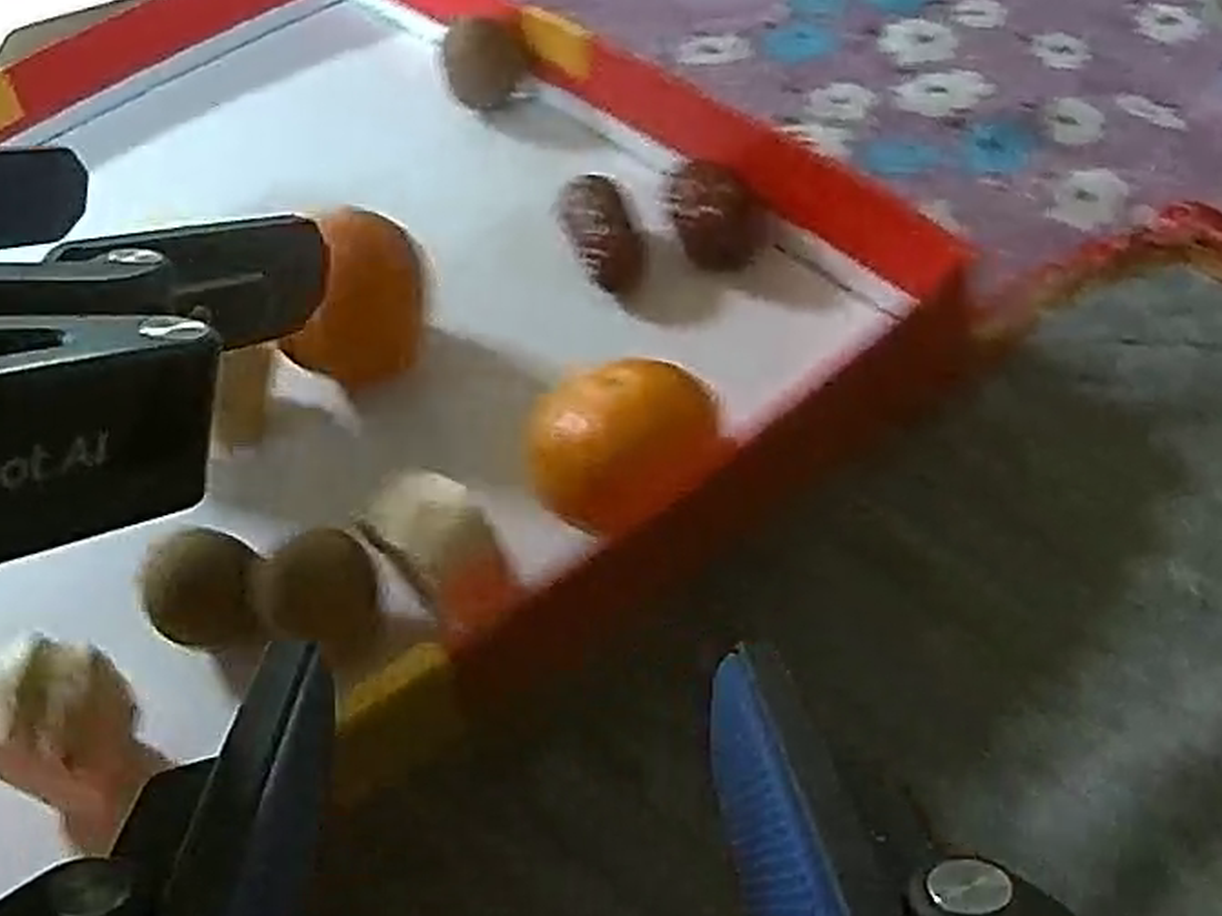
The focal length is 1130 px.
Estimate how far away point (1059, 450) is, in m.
0.20
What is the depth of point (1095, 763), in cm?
15.5
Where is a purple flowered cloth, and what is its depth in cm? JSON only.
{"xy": [1057, 30], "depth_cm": 29.7}
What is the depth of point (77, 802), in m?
0.16
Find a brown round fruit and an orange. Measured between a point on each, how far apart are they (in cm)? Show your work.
Brown round fruit: at (197, 580), depth ~ 17.8 cm
Orange: at (621, 432), depth ~ 17.9 cm
Difference in the image plane ~ 7.3 cm
Depth difference = 17.9 - 17.8 = 0.1 cm
Distance = sqrt(difference in the image plane**2 + depth difference**2) = sqrt(7.3**2 + 0.1**2) = 7.3 cm
